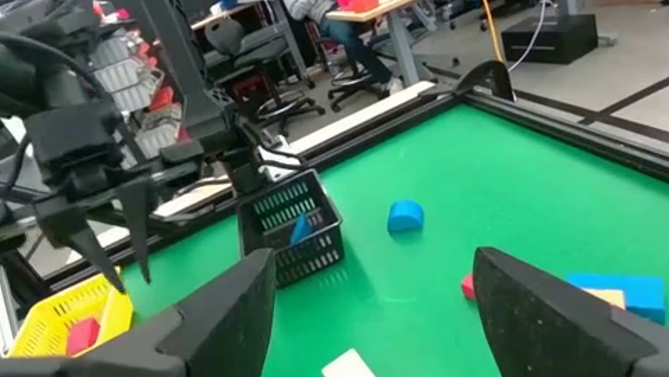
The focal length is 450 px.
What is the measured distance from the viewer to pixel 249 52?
3739 millimetres

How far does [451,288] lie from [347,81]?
324.5cm

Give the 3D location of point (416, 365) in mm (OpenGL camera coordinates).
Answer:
(61, -132, -336)

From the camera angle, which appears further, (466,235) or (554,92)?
(554,92)

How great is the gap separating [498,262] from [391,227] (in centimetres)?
39.3

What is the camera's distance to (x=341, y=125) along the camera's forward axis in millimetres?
784

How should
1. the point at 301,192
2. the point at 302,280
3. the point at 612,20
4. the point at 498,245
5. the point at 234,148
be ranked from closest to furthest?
1. the point at 498,245
2. the point at 302,280
3. the point at 301,192
4. the point at 234,148
5. the point at 612,20

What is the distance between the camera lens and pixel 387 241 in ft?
1.57

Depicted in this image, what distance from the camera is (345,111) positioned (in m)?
3.29

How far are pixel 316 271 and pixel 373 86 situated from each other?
303.7 centimetres

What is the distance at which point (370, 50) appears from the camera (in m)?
3.07

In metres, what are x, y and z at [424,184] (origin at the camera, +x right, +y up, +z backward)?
(0.109, 0.005, -0.543)

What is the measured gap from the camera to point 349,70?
12.049ft

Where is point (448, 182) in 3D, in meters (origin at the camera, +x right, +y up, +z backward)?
(0.133, 0.006, -0.527)

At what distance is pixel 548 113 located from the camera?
1.793 ft

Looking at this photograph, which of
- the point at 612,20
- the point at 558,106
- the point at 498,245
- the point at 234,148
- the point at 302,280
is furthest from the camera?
the point at 612,20

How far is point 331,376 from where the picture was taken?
319 millimetres

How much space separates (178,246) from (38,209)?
0.33 metres

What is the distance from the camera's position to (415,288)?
404 millimetres

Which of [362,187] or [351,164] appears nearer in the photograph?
[362,187]

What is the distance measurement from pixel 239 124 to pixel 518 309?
1.926 ft

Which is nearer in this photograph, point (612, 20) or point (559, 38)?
point (559, 38)

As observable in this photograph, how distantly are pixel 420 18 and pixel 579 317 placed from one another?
3.52 meters
